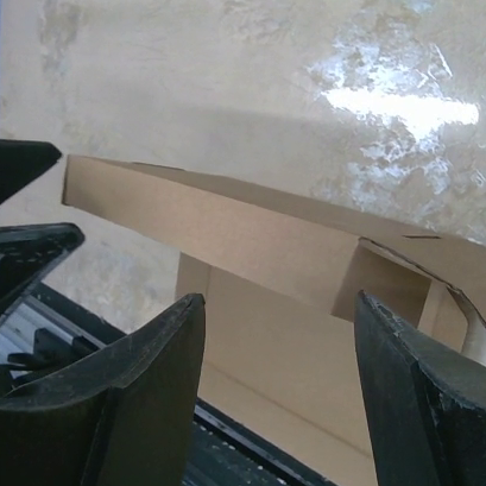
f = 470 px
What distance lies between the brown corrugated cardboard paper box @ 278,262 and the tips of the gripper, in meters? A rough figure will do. That's about 0.04 m.
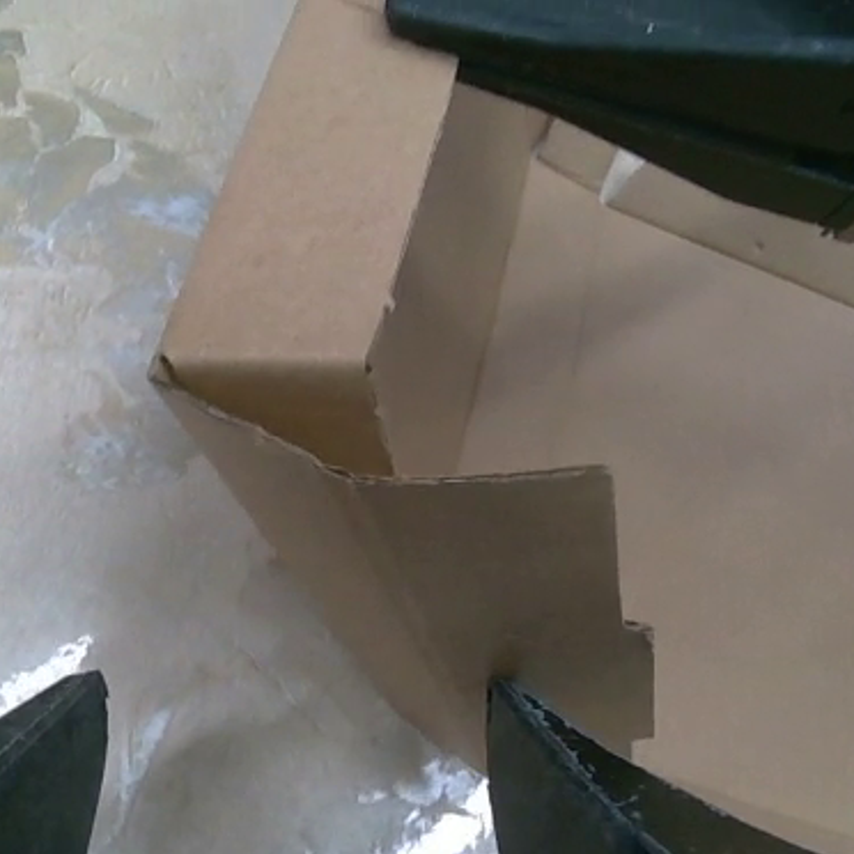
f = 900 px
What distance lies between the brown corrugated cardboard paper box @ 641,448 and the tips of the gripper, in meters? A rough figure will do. That's about 0.17 m.
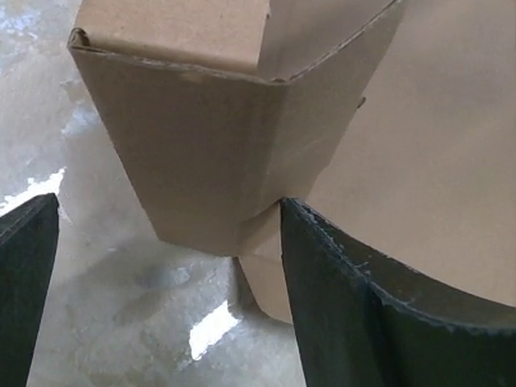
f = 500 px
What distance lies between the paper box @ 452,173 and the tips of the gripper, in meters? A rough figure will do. That's about 0.16 m.
